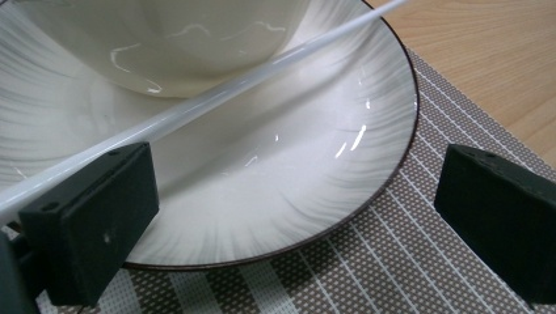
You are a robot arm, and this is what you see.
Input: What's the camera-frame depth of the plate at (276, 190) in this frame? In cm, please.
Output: 11.4 cm
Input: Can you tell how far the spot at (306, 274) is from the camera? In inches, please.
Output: 4.2 in
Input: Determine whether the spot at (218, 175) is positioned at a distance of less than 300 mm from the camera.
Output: Yes
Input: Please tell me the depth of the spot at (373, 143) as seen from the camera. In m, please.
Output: 0.121 m
